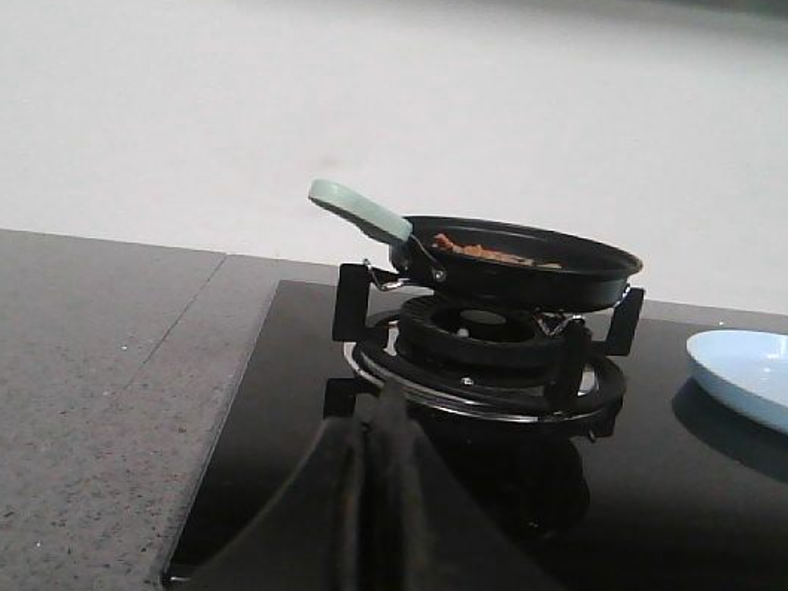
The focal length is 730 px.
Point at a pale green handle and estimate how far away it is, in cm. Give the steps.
Location: (361, 212)
Edges: (310, 185), (407, 238)
Apparent size = sqrt((407 - 310)^2 + (238 - 185)^2) = 111 px
Physical size: about 6.1 cm
Distance = focal length * physical size / apparent size = 730 * 6.1 / 111 = 40.1 cm
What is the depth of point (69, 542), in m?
0.271
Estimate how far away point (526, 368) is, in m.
0.435
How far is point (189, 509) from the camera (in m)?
0.293
